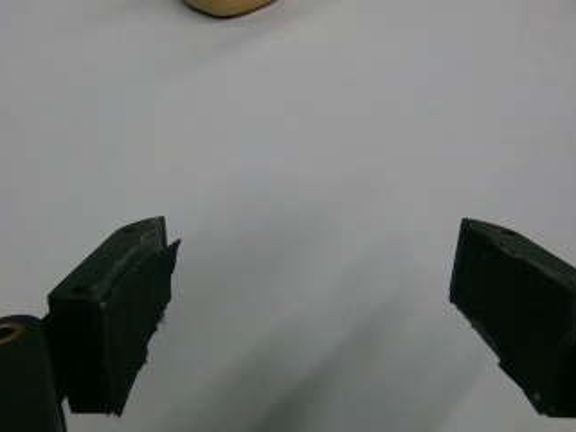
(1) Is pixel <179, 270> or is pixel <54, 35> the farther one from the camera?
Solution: pixel <54, 35>
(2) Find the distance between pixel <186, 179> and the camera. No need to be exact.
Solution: approximately 18 cm
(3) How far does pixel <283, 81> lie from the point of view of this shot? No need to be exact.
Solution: approximately 23 cm
